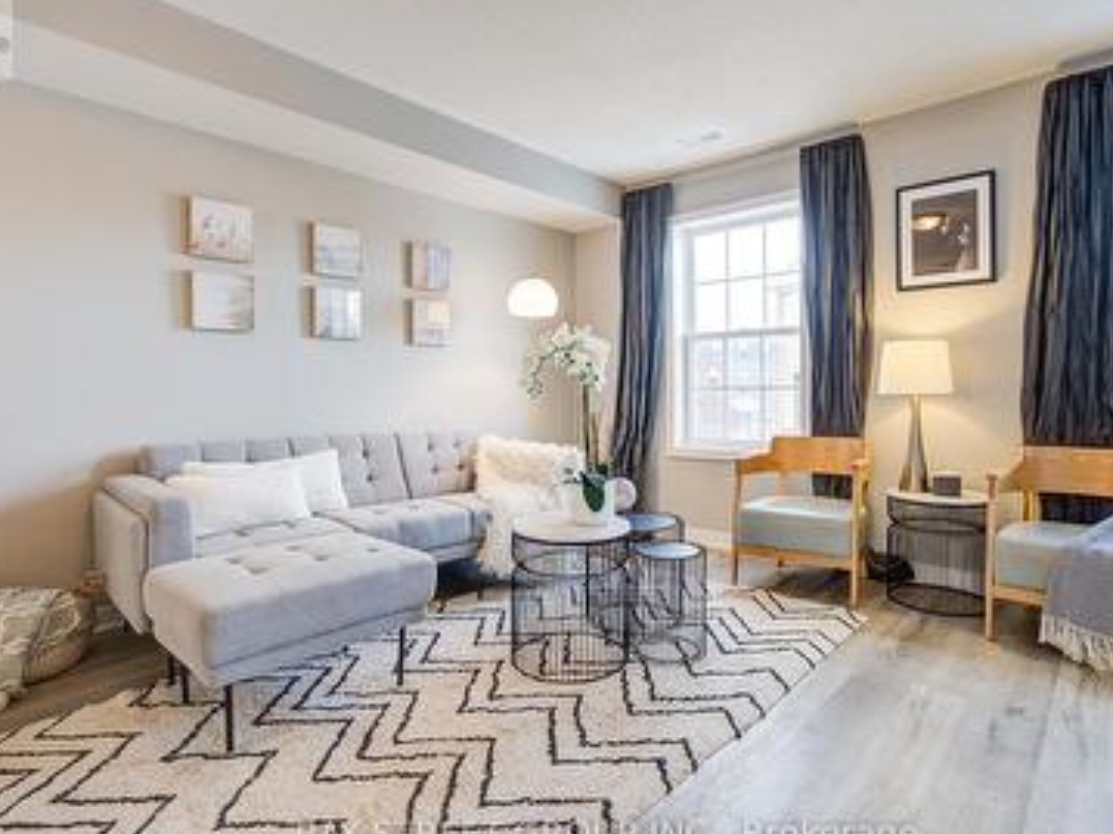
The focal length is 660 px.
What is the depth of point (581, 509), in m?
2.879
